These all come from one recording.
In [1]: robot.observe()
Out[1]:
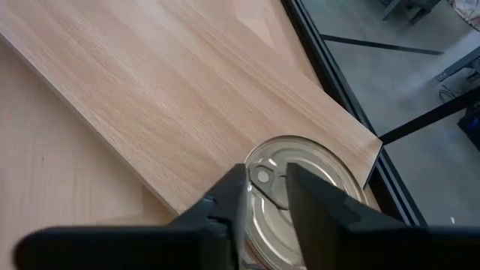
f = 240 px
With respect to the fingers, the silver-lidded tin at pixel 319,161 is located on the right.
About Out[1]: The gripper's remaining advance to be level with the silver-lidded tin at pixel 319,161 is 9.5 centimetres.
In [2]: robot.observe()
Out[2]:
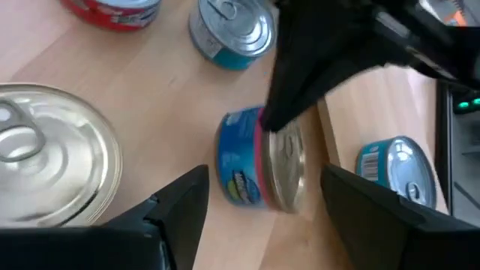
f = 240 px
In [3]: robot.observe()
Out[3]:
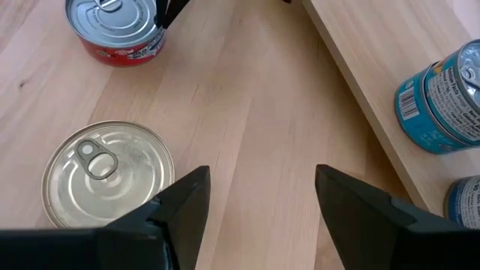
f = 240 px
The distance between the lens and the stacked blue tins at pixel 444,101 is 19.4 centimetres.
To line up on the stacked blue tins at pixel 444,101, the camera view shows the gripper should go up.
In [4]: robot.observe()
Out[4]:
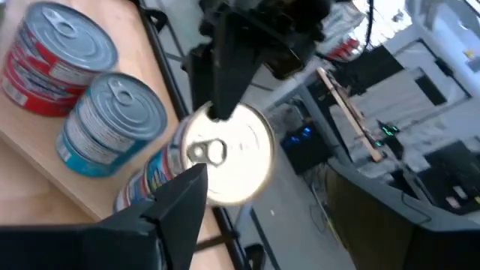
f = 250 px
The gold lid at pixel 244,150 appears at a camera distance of 21.1 centimetres.
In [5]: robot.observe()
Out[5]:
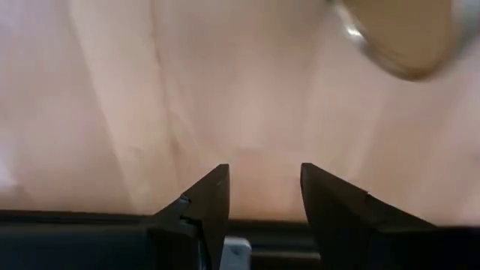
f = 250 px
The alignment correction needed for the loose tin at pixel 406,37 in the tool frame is 8.1 centimetres right and 5.9 centimetres up.
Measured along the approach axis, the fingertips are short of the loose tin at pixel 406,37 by 4.7 centimetres.
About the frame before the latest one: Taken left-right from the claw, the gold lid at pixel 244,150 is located 0.6 centimetres left.
